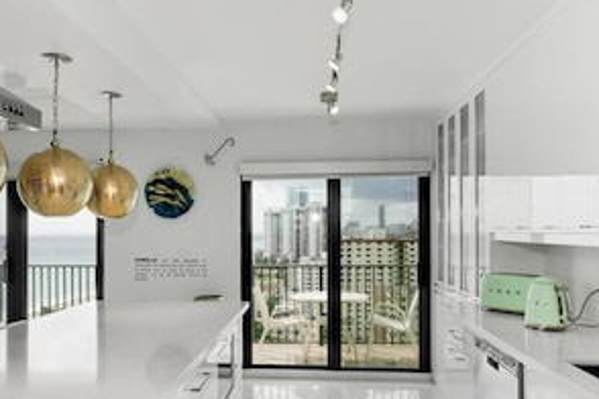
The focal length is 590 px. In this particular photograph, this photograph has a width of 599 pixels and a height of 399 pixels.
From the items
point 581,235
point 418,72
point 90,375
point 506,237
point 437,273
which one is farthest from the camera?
point 437,273

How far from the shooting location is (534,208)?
9.95 feet

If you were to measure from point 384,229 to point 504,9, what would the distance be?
3.11 m

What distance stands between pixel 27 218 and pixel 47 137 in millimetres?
881

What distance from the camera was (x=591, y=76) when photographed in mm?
2489

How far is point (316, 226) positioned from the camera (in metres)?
5.88

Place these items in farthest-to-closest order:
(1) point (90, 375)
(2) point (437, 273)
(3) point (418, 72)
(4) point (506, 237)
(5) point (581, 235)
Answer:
1. (2) point (437, 273)
2. (3) point (418, 72)
3. (4) point (506, 237)
4. (5) point (581, 235)
5. (1) point (90, 375)

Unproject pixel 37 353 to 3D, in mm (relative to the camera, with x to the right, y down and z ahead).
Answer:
(-1011, 594, 2218)

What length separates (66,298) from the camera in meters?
6.24

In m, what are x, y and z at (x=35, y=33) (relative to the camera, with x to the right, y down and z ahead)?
(-1.14, -0.71, 2.55)

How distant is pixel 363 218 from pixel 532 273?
208cm

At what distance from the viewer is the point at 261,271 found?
19.4 ft

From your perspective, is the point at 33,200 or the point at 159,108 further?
the point at 159,108

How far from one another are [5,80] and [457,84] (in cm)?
307

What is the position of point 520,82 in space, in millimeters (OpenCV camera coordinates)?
(1212, -640, 3372)

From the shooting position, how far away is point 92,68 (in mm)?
3116

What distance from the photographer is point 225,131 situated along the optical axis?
598cm

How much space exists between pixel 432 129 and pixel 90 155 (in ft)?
11.3

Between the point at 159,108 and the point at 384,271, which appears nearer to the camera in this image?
the point at 159,108

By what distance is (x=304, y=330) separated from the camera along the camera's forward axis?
5.88 meters

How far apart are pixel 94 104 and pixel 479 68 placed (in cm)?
261

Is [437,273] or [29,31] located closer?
[29,31]

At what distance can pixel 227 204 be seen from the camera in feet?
19.4
